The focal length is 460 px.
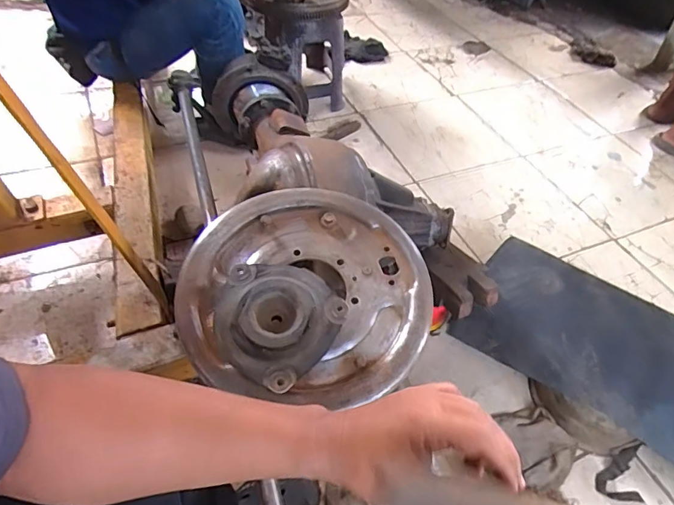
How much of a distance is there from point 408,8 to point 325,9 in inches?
37.10

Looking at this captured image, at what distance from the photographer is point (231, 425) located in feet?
1.073

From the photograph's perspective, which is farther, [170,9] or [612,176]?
[612,176]

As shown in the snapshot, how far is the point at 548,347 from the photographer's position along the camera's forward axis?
80.7cm

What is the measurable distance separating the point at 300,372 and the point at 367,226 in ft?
0.736

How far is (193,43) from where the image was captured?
1.084 metres

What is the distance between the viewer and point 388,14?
1.918 metres

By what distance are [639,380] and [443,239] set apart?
16.52 inches

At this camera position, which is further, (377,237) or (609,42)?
(609,42)

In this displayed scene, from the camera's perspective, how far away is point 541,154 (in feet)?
4.581

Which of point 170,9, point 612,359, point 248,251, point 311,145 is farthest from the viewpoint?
point 170,9

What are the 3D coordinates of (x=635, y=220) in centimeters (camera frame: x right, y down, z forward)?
(81.3, -8.9, 119.5)

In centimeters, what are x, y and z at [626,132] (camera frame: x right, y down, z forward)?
(96.2, -39.9, 145.4)

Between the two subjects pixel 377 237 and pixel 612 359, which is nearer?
pixel 377 237

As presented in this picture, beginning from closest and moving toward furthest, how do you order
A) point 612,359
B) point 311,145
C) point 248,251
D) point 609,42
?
point 248,251, point 311,145, point 612,359, point 609,42

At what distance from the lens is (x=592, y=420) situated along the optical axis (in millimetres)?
770

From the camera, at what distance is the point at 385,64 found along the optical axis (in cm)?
168.1

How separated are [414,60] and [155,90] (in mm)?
917

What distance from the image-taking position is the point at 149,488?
1.061ft

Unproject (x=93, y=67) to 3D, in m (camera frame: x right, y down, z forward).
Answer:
(-0.578, -0.443, 1.160)

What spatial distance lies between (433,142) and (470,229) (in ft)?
1.158

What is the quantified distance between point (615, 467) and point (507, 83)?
52.42 inches

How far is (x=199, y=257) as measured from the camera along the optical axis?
558 millimetres
